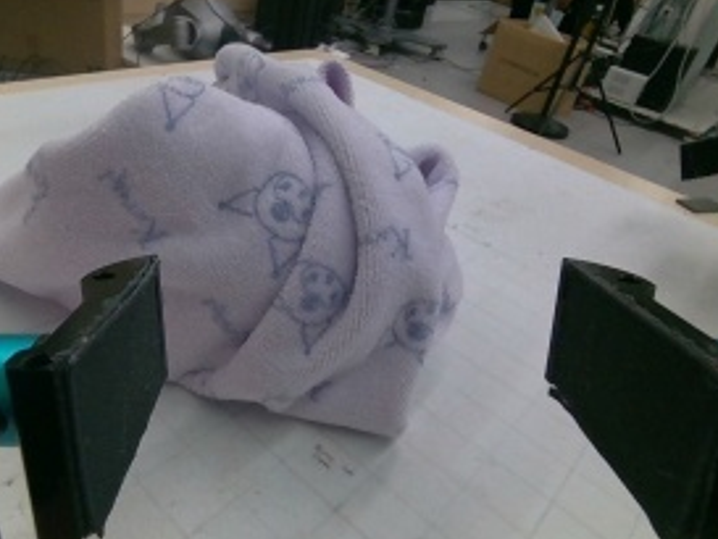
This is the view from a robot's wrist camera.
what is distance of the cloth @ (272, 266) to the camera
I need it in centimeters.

Roughly 17.4 cm.

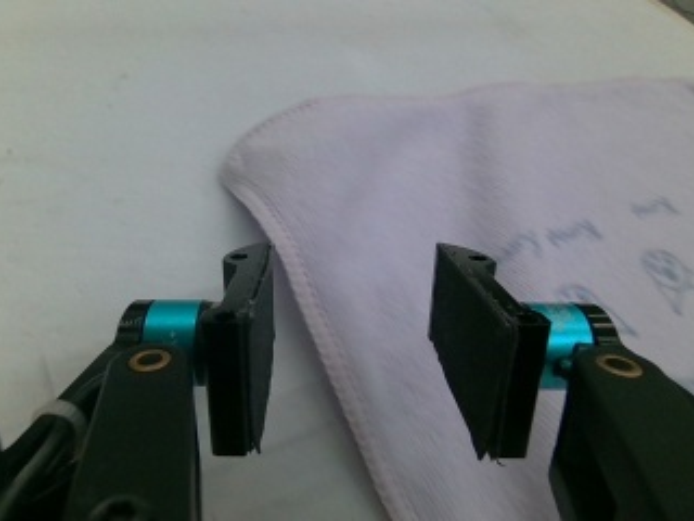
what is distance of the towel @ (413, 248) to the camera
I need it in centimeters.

Roughly 15.9 cm.

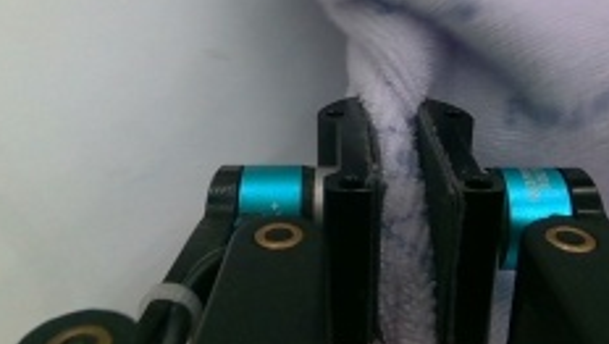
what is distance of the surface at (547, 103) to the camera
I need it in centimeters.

Roughly 9.4 cm.

